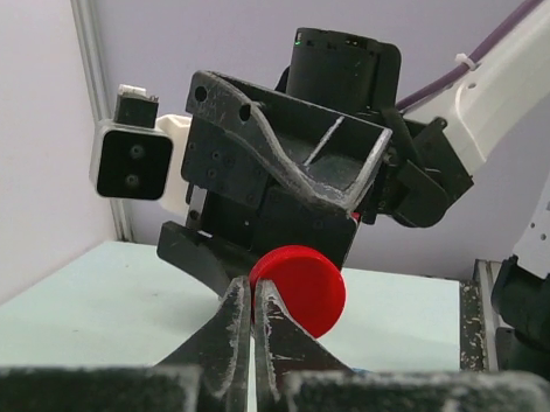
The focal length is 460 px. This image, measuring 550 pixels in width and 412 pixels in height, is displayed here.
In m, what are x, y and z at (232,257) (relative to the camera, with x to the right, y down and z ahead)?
(-0.021, 0.026, 0.226)

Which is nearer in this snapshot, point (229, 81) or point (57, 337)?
point (229, 81)

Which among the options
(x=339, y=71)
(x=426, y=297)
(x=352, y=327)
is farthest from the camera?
(x=426, y=297)

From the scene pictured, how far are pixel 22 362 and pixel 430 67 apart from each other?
2.406ft

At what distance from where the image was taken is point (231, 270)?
21.5cm

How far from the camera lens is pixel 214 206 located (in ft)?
0.86

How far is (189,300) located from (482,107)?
0.53 m

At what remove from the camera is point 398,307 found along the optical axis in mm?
675

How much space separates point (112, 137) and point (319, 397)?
0.25 meters

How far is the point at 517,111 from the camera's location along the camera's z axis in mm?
341

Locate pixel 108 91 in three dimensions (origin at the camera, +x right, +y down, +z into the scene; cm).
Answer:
(-33.9, -23.2, 92.8)

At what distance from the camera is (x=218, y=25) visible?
81.5 cm

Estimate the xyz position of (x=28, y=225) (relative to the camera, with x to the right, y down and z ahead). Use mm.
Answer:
(-440, 35, 796)

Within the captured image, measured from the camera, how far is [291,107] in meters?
0.22

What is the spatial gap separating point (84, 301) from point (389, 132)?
0.67 meters

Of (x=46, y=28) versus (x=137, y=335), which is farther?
(x=46, y=28)

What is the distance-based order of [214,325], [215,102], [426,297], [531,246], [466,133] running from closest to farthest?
1. [214,325]
2. [215,102]
3. [466,133]
4. [531,246]
5. [426,297]

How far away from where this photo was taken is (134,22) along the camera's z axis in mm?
863

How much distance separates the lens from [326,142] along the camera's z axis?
0.670 ft

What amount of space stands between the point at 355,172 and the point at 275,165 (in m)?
0.03

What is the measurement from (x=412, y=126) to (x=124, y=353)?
0.47 metres

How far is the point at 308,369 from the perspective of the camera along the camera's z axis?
0.253 feet

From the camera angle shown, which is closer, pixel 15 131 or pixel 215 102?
pixel 215 102
